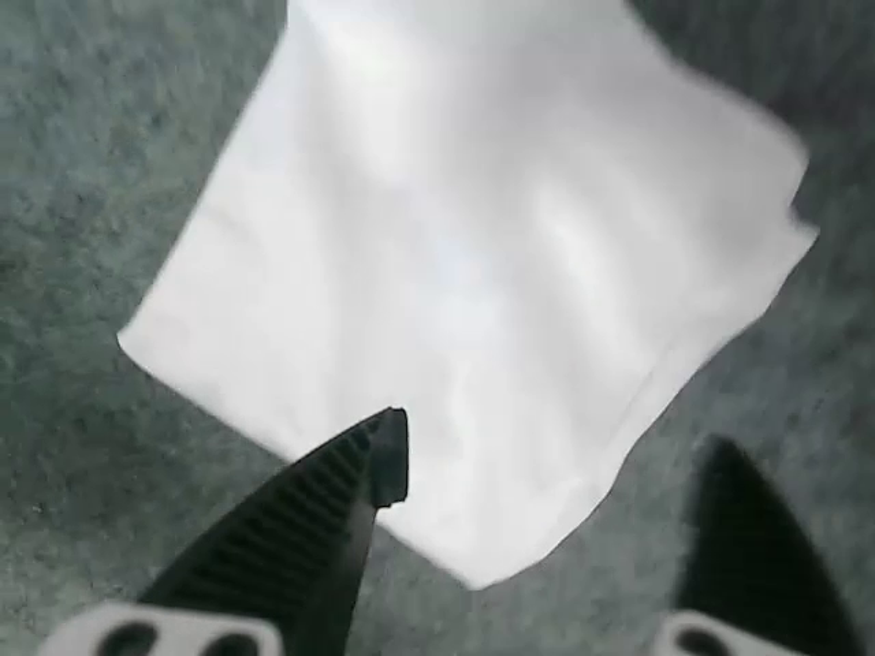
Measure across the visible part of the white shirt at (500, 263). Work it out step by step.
True span ≈ 16.0 cm
Edges: (252, 98), (683, 385)
Span in pixels = √((683 - 252)² + (385 - 98)²) = 518 px
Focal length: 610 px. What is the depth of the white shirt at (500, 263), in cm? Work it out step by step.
Distance from the camera = focal length × true span / span in pixels = 610 × 16.0 / 518 = 18.8 cm
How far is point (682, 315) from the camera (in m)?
0.189
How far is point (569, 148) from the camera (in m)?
0.179
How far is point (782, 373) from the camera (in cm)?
19.1
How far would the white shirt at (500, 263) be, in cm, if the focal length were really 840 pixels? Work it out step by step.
Distance from the camera = focal length × true span / span in pixels = 840 × 16.0 / 518 = 25.9 cm
